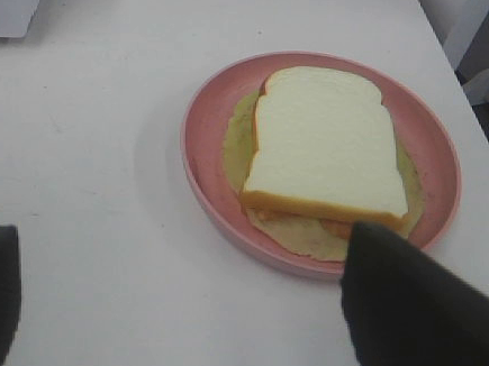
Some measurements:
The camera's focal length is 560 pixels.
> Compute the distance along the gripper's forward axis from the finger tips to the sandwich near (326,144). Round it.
0.26 m forward.
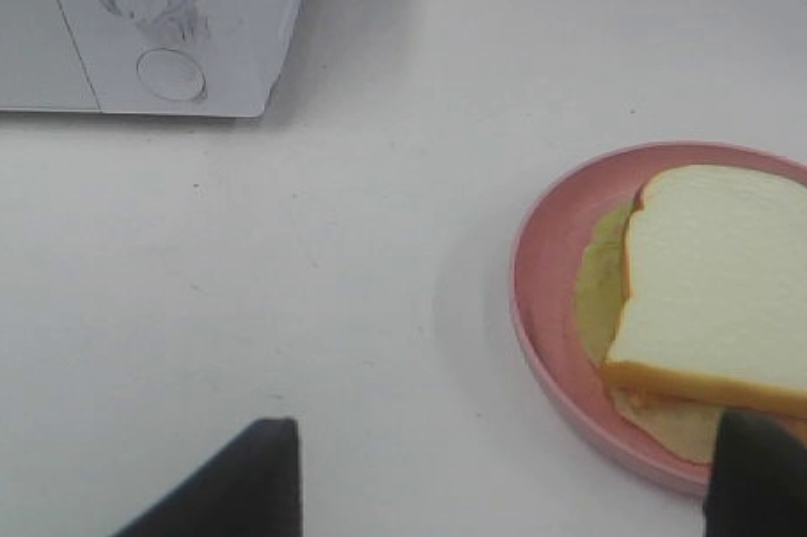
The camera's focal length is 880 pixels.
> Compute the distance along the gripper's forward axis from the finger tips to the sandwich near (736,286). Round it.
0.26 m forward.
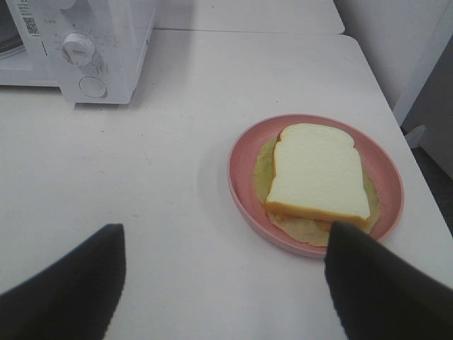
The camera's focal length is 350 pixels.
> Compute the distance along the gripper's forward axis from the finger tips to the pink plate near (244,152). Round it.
0.33 m forward.
